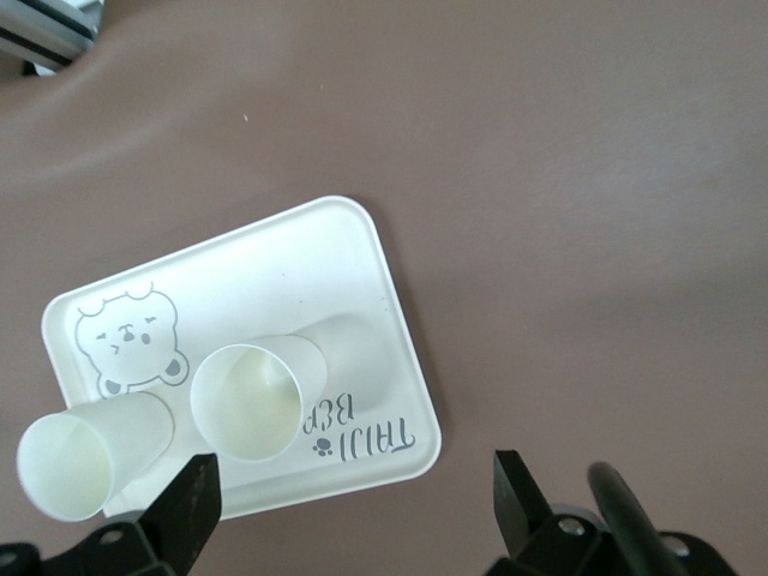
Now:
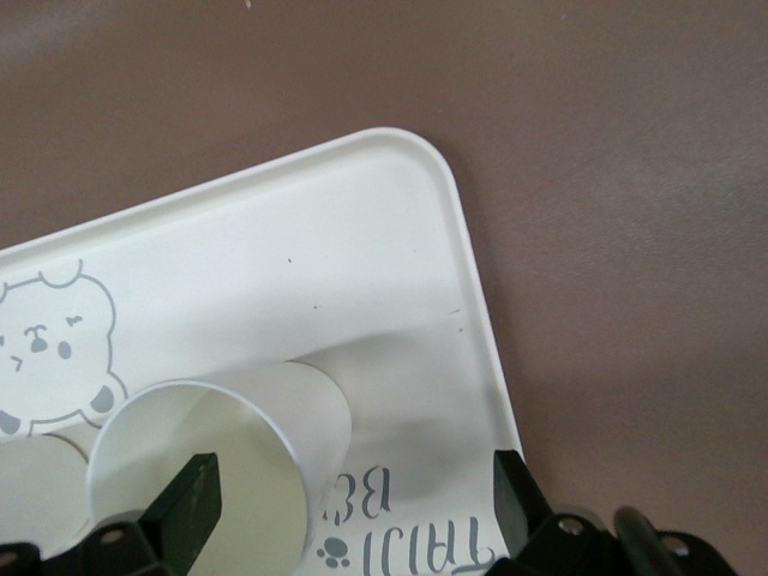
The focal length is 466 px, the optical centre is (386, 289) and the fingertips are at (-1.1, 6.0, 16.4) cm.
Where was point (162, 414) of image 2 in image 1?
[214, 375]
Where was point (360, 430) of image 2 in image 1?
[332, 372]
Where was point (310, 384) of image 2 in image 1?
[300, 348]
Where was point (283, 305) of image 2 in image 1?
[281, 301]
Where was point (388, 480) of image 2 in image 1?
[351, 401]
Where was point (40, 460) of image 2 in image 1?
[136, 408]
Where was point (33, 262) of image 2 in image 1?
[121, 285]
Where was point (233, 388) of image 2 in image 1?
[255, 354]
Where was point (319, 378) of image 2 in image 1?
[305, 343]
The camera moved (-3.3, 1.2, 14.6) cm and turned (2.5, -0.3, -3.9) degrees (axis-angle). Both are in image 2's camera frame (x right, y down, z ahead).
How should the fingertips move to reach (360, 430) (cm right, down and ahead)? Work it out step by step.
Same point in image 1: (332, 372)
Lens distortion: small
Corrected for the turn = (332, 372) rotated by (-2.5, 0.3, 3.9) degrees = (328, 389)
Shift in y = 389 - 430 = -41 px
Pixels from centre = 389 - 289 = 100 px
Depth = (focal length * move down - pixels from centre * move ahead) / shift = (466 * 1.2 - 100 * 14.6) / (-41) = (559.2 - 1460) / (-41) = -900.8 / (-41) = 22.0 cm
Right of the camera = (x - centre x) * depth / focal length = (360 - 386) * 22.0 / 466 = -1.2 cm
Down from the camera = (y - centre y) * depth / focal length = (430 - 289) * 22.0 / 466 = 6.7 cm
Offset = (right, down, depth) - fingertips = (-1.2, 6.7, 22.0) - (-1.1, 6.0, 16.4) = (-0.1, 0.7, 5.6) cm
Is that point where the fingertips would close? no
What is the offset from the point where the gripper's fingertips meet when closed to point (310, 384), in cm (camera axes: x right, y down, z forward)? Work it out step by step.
Same point in image 1: (300, 348)
Lens distortion: small, but the parallax is too slight for a reliable depth
Depth ~ 19.5 cm
Right of the camera = (x - centre x) * depth / focal length = (310 - 386) * 19.5 / 466 = -3.2 cm
Down from the camera = (y - centre y) * depth / focal length = (384 - 289) * 19.5 / 466 = 4.0 cm
Offset = (right, down, depth) - fingertips = (-3.2, 4.0, 19.5) - (-1.1, 6.0, 16.4) = (-2.1, -2.0, 3.1) cm
Is that point where the fingertips would close? no
